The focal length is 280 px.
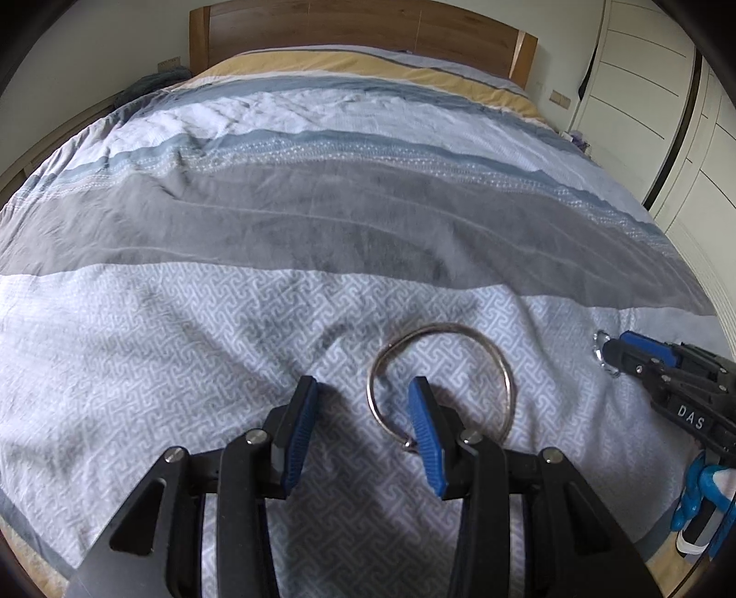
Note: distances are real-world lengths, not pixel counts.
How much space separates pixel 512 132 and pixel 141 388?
0.733 meters

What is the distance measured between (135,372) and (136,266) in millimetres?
77

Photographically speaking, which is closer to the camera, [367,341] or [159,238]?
[367,341]

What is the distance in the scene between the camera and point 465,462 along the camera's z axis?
0.069m

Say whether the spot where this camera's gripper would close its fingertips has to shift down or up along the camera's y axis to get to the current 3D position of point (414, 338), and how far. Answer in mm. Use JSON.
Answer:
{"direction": "up", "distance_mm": 22}

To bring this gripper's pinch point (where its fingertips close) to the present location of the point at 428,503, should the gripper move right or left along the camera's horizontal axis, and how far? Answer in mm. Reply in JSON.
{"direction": "right", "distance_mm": 24}

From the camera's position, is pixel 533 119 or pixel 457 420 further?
pixel 533 119

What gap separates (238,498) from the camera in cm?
5.0

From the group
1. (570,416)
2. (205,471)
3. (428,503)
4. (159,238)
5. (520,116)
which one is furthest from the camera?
(520,116)

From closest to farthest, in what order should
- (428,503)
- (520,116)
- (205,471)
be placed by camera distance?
(205,471) → (428,503) → (520,116)

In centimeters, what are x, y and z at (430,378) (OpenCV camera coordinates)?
(2.9, 3.0, 11.8)

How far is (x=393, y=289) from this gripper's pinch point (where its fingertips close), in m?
0.049

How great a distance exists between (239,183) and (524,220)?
245 millimetres

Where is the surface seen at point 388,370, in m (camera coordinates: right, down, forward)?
(0.010, 0.026, 0.118)

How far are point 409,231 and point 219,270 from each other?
116 millimetres

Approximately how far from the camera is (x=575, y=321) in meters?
0.149

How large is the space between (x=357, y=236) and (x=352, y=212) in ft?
0.087

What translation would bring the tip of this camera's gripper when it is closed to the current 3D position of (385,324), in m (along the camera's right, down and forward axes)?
(0.010, -0.028, 0.000)

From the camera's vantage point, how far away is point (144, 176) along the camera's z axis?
208mm

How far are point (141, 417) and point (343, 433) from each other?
0.086m

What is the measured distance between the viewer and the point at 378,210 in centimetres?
18.5

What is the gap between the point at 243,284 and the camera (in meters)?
0.133

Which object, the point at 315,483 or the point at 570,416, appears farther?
the point at 570,416

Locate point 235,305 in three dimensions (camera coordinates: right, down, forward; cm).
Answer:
(-6.2, -0.2, 12.6)

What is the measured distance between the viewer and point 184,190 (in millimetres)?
189

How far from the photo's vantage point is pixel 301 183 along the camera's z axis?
20.0cm

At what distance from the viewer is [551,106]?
3.742ft
